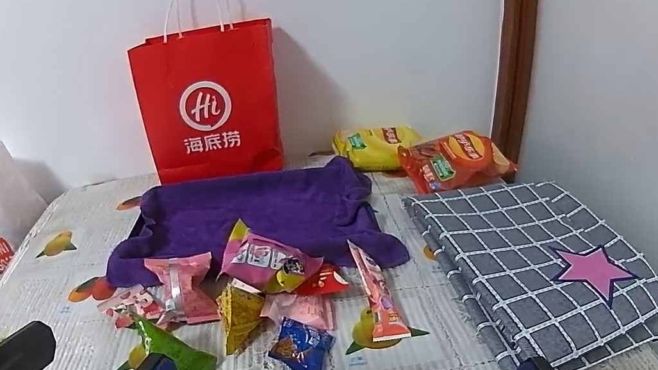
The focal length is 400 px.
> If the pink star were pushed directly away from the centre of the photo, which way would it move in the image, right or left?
right
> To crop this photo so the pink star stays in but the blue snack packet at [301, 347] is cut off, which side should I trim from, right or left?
left
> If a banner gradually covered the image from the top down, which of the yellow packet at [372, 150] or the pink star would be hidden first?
the yellow packet
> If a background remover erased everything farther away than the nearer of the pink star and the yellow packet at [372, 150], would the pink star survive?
yes
